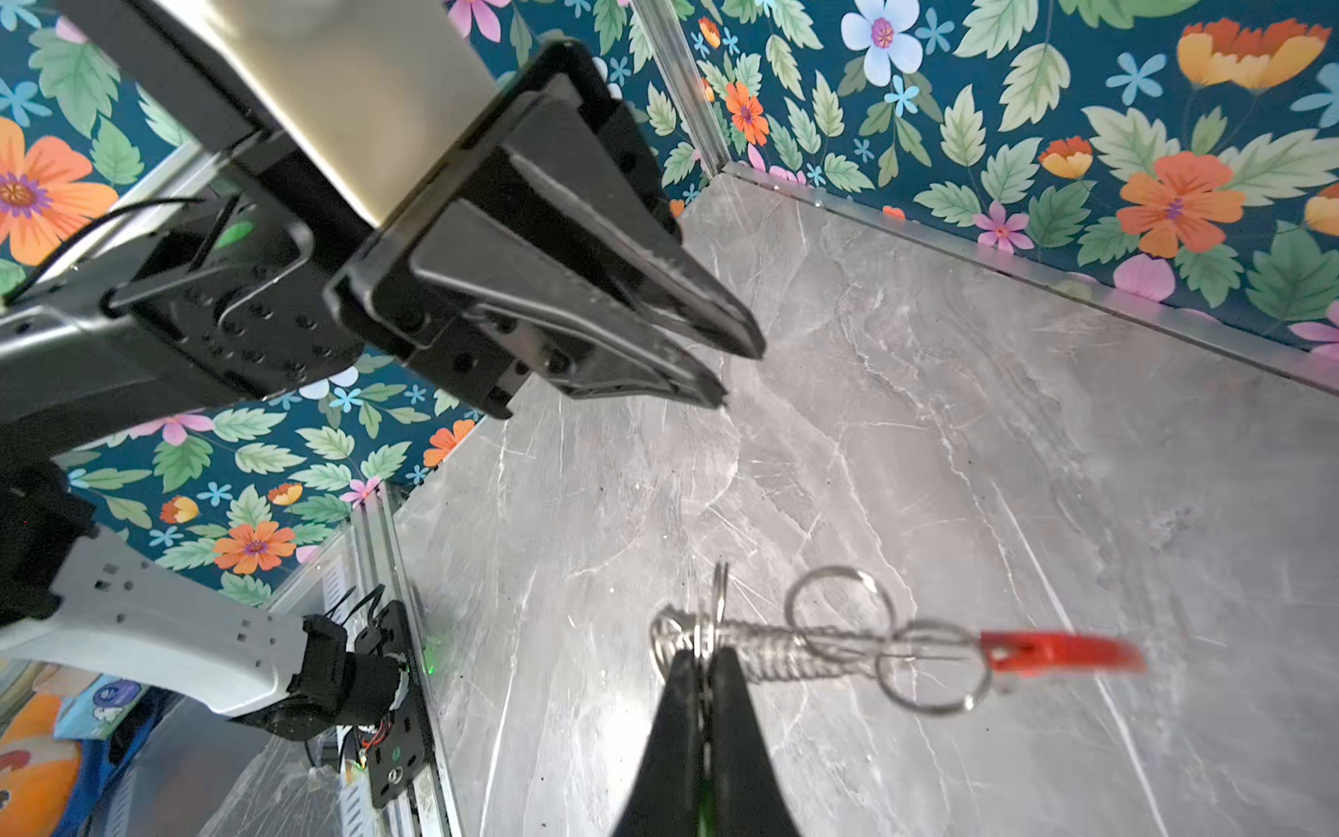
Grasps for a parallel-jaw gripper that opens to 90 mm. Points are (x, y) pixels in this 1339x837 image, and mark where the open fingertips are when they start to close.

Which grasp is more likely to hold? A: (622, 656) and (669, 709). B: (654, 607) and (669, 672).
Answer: B

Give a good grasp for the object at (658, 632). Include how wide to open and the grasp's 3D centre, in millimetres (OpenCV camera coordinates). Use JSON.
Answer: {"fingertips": [[642, 612], [692, 658]], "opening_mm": 65, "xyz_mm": [-32, 196, 426]}

